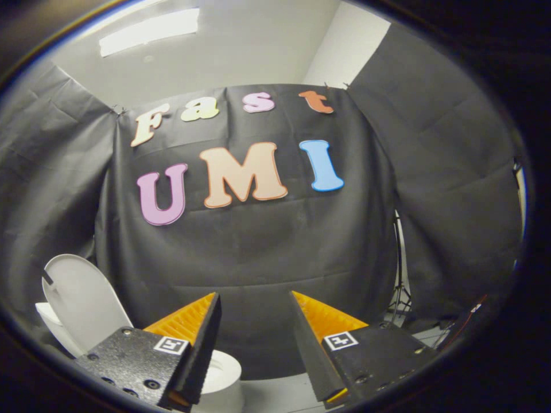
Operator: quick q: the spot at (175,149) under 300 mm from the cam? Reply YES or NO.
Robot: NO
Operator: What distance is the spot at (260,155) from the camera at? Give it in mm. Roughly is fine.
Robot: I'd say 794 mm.
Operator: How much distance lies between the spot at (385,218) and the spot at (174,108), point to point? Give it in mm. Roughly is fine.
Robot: My estimate is 1471 mm.
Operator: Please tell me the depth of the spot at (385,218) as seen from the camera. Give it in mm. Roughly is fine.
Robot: It's 840 mm away.
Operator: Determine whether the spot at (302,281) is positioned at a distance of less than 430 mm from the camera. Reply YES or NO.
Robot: NO
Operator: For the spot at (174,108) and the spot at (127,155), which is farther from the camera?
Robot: Probably the spot at (174,108).
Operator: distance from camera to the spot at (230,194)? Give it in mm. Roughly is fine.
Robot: The camera is 722 mm from the spot at (230,194).
